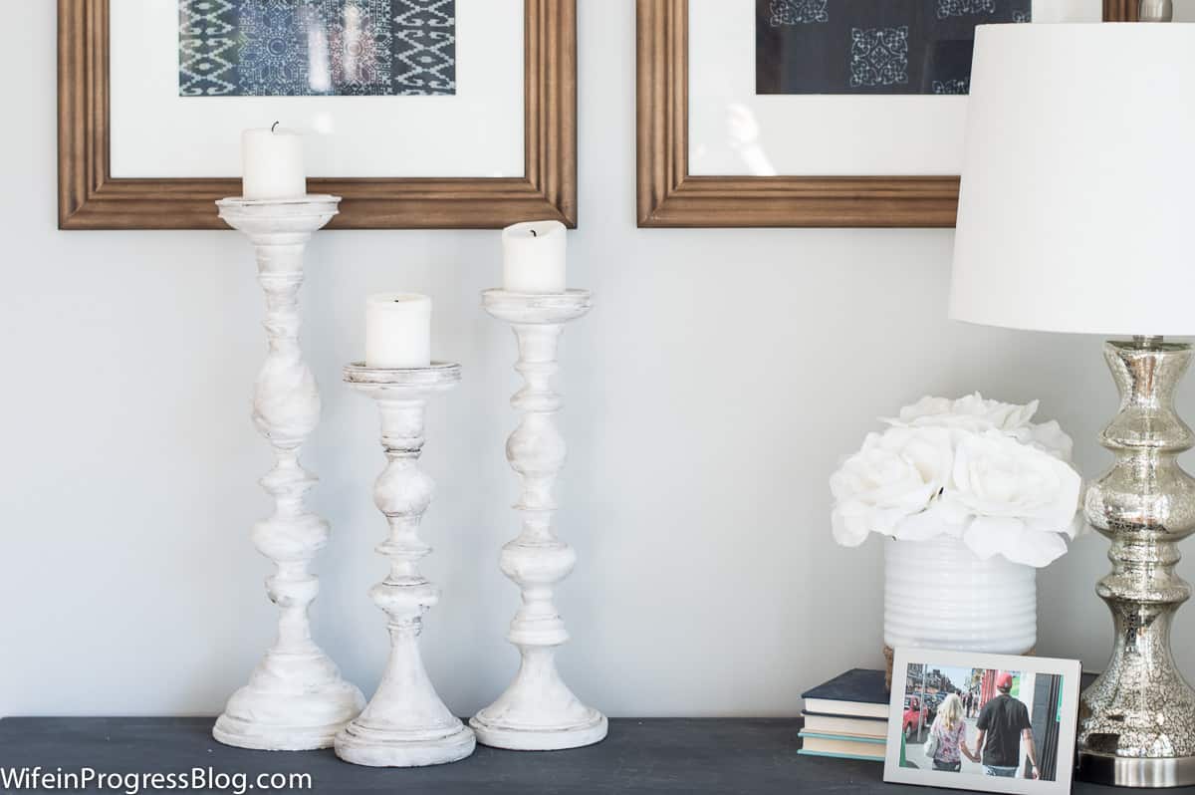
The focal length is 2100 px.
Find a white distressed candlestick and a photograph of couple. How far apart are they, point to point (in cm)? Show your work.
White distressed candlestick: at (293, 531), depth ≈ 221.5 cm
Photograph of couple: at (981, 721), depth ≈ 204.3 cm
Offset in the image plane ≈ 71.5 cm
Depth offset = 221.5 − 204.3 = 17.2 cm
Total distance = √(offset in the image plane² + depth offset²) = √(71.5² + 17.2²) = 73.5 cm
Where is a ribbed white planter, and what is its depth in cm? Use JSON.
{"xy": [957, 598], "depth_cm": 211.4}
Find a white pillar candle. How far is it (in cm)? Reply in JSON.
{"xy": [398, 330], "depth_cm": 210.6}
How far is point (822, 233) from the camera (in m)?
2.31
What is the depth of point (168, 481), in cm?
234.1
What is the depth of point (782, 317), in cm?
232.2
